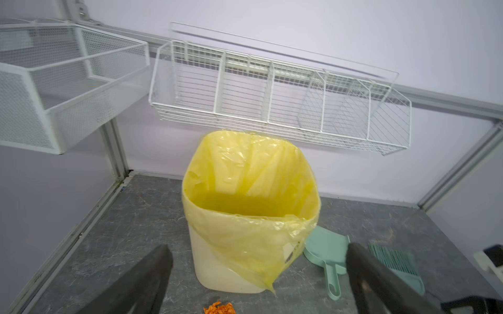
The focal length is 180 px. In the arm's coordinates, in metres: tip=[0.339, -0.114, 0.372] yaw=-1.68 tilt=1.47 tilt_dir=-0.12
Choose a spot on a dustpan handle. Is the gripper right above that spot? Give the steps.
Dustpan handle: at (331, 274)
Where the gripper would land: below the picture
Offset right in the picture ≈ 0.257 m
Offset up in the picture ≈ 0.166 m
Picture right, in the arm's axes = (cos(yaw), sin(yaw)) = (cos(-1.68), sin(-1.68)) = (-0.109, -0.994)
Picture up, in the arm's axes = (-sin(yaw), cos(yaw)) = (0.994, -0.109)
Move = offset right × picture right + offset up × picture up = 0.257 × (-0.109, -0.994) + 0.166 × (0.994, -0.109) = (0.137, -0.274) m
Goal = tip + move = (0.339, -0.114) + (0.137, -0.274) = (0.476, -0.388) m
Length of the move = √(0.137² + (-0.274)²) = 0.306 m
Lined up (within 0.02 m)? 0.306 ≥ 0.02, so no
